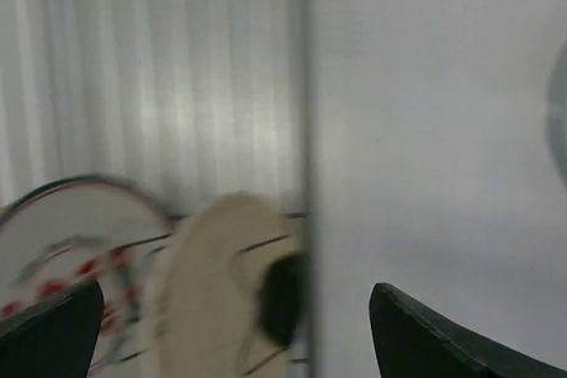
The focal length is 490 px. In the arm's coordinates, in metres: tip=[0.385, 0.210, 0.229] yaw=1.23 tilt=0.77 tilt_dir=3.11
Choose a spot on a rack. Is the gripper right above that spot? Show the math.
Rack: at (73, 56)
Spot straight below the gripper: (332, 216)
Error right in the image ≈ -0.215 m
Error up in the image ≈ 0.127 m
Image right, in the arm's axes = (cos(yaw), sin(yaw)) = (cos(1.23), sin(1.23)) = (0.334, 0.942)
Image up, in the arm's axes = (-sin(yaw), cos(yaw)) = (-0.942, 0.334)
Move = error right × image right + error up × image up = -0.215 × (0.334, 0.942) + 0.127 × (-0.942, 0.334) = (-0.191, -0.160) m
New position = tip + move = (0.385, 0.210) + (-0.191, -0.160) = (0.194, 0.050) m
Length of the move = √((-0.191)² + (-0.160)²) = 0.249 m
Lined up (within 0.02 m)? 0.249 ≥ 0.02, so no
